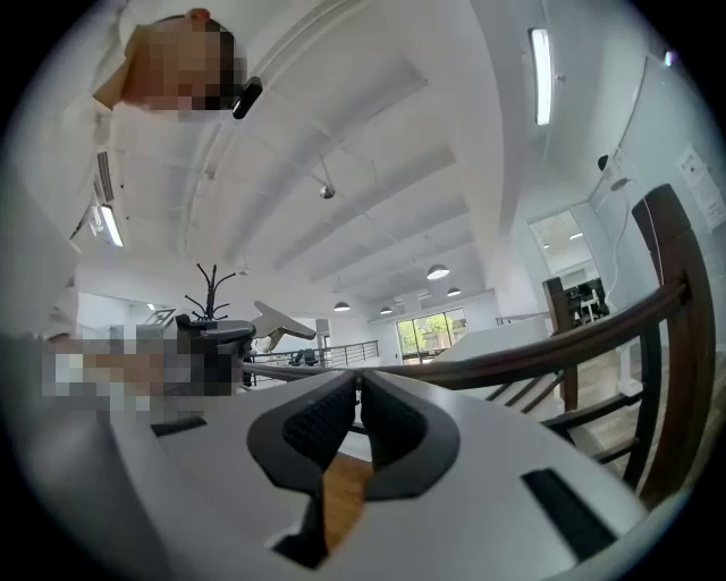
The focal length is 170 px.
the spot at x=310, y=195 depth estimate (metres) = 2.9
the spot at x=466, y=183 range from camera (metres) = 2.4
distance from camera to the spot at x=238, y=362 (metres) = 0.2
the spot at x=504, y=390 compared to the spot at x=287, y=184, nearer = spot at x=504, y=390
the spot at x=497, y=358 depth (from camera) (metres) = 0.4
